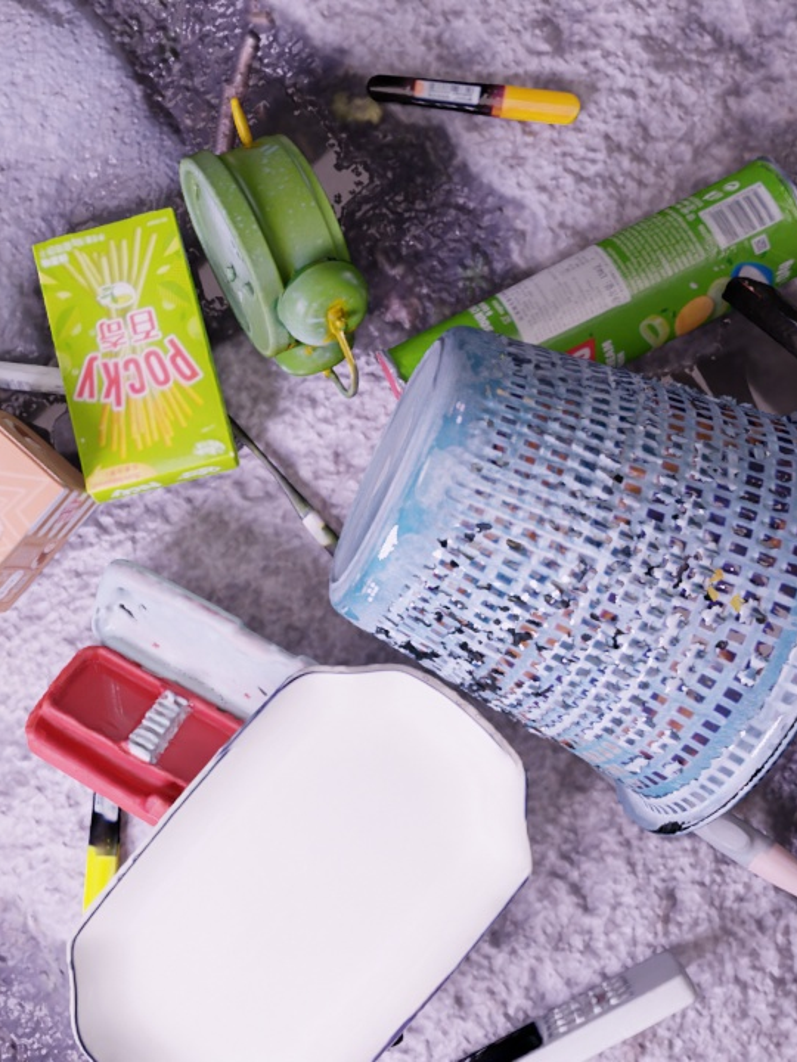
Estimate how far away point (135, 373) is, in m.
0.758
